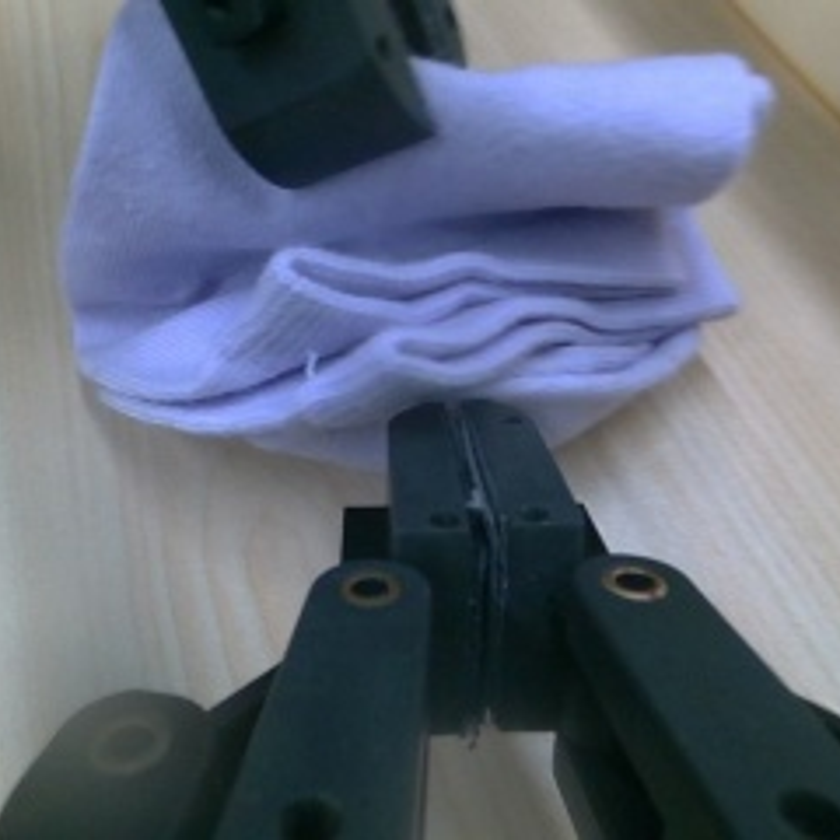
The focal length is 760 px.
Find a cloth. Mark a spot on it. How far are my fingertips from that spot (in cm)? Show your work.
Where the fingertips would meet: pixel (447, 463), depth ~ 11.2 cm
Cloth: pixel (495, 271), depth ~ 9.0 cm
Forward = object depth - fingertip depth = 9.0 - 11.2 = -2.2 cm
Right of the fingertips ~ 0.4 cm
Down from the fingertips ~ -2.4 cm
Distance = sqrt(forward**2 + right**2 + down**2) = sqrt((-2.2)**2 + 0.4**2 + (-2.4)**2) = 3.3 cm
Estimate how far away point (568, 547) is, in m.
0.07
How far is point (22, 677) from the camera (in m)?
0.11
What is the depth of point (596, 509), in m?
0.12
